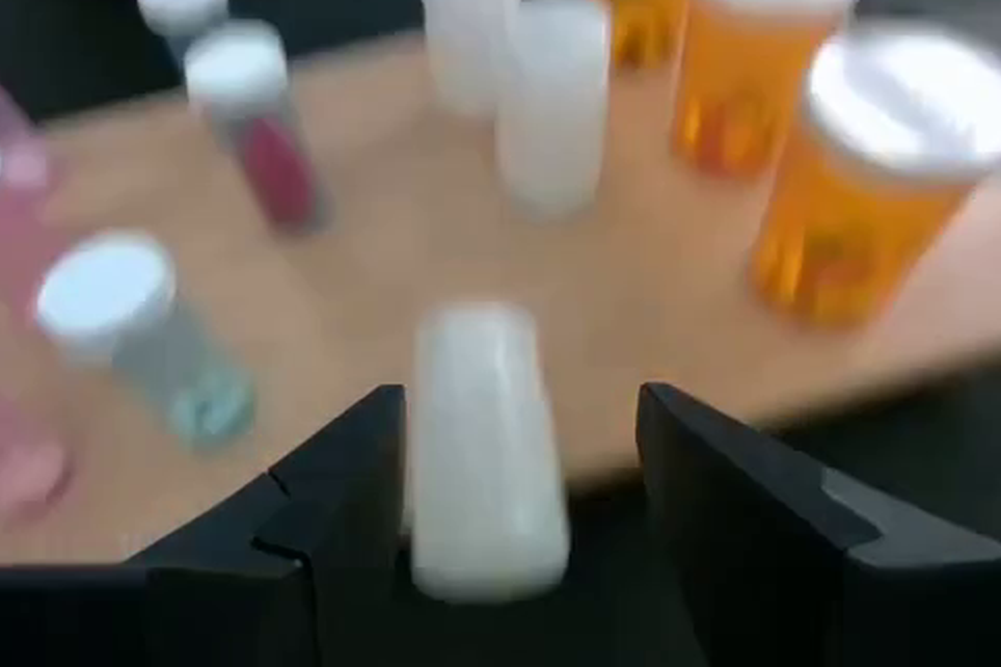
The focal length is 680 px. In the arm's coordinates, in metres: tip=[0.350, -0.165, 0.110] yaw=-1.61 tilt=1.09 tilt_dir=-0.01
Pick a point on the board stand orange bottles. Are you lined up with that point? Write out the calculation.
Board stand orange bottles: at (883, 171)
Where the gripper would land if lowered straight down: (536, 516)
Gap right in the picture ≈ 0.075 m
Gap up in the picture ≈ 0.055 m
Picture right, in the arm's axes = (cos(yaw), sin(yaw)) = (cos(-1.61), sin(-1.61)) = (-0.039, -0.999)
Picture up, in the arm's axes = (-sin(yaw), cos(yaw)) = (0.999, -0.039)
Move = gap right × picture right + gap up × picture up = 0.075 × (-0.039, -0.999) + 0.055 × (0.999, -0.039) = (0.052, -0.077) m
New position = tip + move = (0.350, -0.165) + (0.052, -0.077) = (0.402, -0.242) m
Distance to move = √(0.052² + (-0.077)²) = 0.093 m
Lined up (within 0.02 m)? 0.093 ≥ 0.02, so no
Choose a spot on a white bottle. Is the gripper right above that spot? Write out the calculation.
White bottle: at (482, 451)
Where the gripper would land if lowered straight down: (536, 516)
Gap right in the picture ≈ -0.011 m
Gap up in the picture ≈ 0.014 m
Picture right, in the arm's axes = (cos(yaw), sin(yaw)) = (cos(-1.61), sin(-1.61)) = (-0.039, -0.999)
Picture up, in the arm's axes = (-sin(yaw), cos(yaw)) = (0.999, -0.039)
Move = gap right × picture right + gap up × picture up = -0.011 × (-0.039, -0.999) + 0.014 × (0.999, -0.039) = (0.014, 0.010) m
New position = tip + move = (0.350, -0.165) + (0.014, 0.010) = (0.364, -0.155) m
Distance to move = √(0.014² + 0.010²) = 0.017 m
Lined up (within 0.02 m)? 0.017 < 0.02, so yes
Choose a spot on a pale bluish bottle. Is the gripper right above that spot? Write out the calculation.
Pale bluish bottle: at (146, 331)
Where the gripper would land if lowered straight down: (536, 516)
Gap right in the picture ≈ -0.079 m
Gap up in the picture ≈ 0.031 m
Picture right, in the arm's axes = (cos(yaw), sin(yaw)) = (cos(-1.61), sin(-1.61)) = (-0.039, -0.999)
Picture up, in the arm's axes = (-sin(yaw), cos(yaw)) = (0.999, -0.039)
Move = gap right × picture right + gap up × picture up = -0.079 × (-0.039, -0.999) + 0.031 × (0.999, -0.039) = (0.034, 0.078) m
New position = tip + move = (0.350, -0.165) + (0.034, 0.078) = (0.384, -0.087) m
Distance to move = √(0.034² + 0.078²) = 0.085 m
Lined up (within 0.02 m)? 0.085 ≥ 0.02, so no
